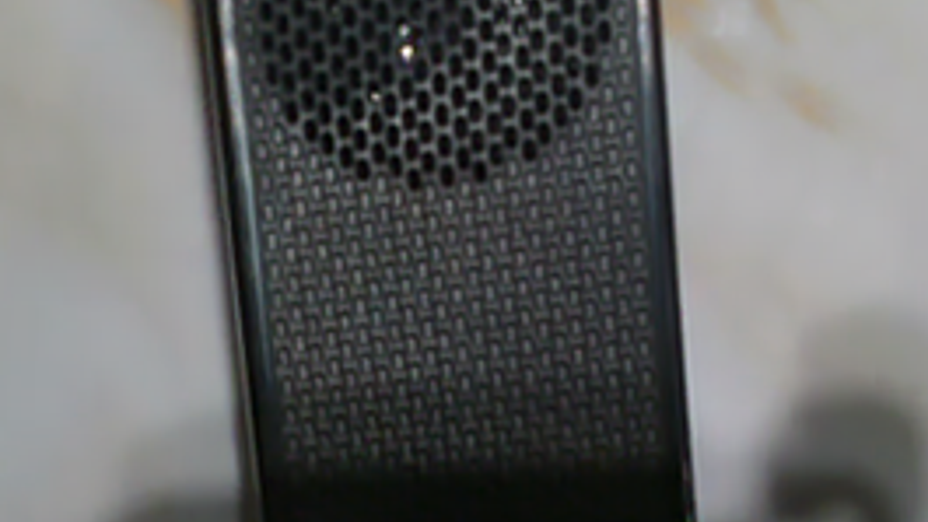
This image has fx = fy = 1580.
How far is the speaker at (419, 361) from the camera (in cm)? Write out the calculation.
Physical size ~ 5.8 cm
Edges: (244, 375), (677, 342)
Apparent size = sqrt((677 - 244)**2 + (375 - 342)**2) = 434 px
Depth = focal length * physical size / apparent size = 1580 * 5.8 / 434 = 21.1 cm
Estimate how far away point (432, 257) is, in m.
0.213
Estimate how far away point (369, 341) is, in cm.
21.4
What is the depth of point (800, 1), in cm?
26.0
